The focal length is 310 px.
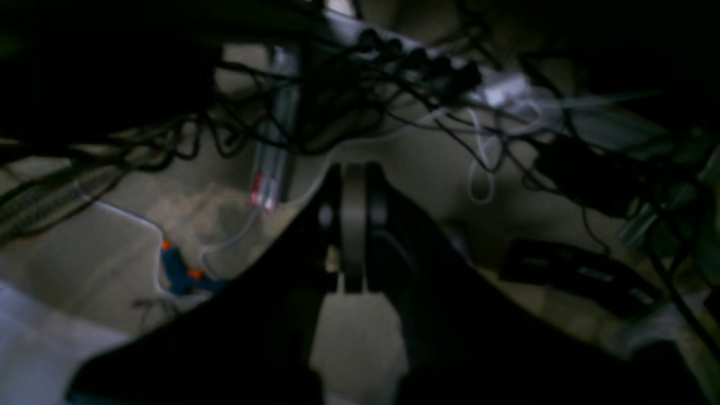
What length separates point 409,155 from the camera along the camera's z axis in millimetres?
361

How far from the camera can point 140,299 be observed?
500 mm

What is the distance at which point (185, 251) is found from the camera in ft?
1.48

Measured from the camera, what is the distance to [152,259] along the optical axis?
1.512 ft

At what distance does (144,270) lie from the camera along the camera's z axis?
1.545 ft

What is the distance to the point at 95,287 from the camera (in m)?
0.49

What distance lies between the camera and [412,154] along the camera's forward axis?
361 millimetres

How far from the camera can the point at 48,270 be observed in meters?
0.48

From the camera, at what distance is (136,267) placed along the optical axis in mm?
469
